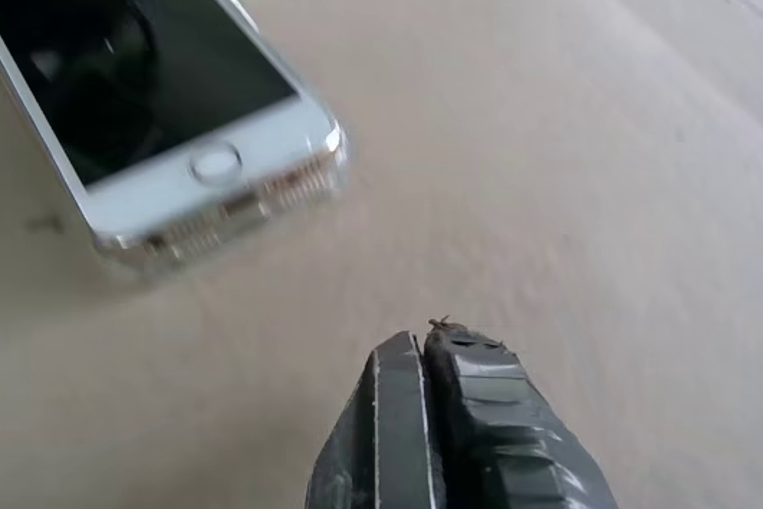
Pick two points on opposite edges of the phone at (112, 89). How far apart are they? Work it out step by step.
True size ~ 5.8 cm
Edges: (35, 133), (245, 14)
Size in pixels = sqrt((245 - 35)**2 + (133 - 14)**2) = 241 px
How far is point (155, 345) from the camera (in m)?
0.115
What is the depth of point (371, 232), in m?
0.132
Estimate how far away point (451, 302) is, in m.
0.125
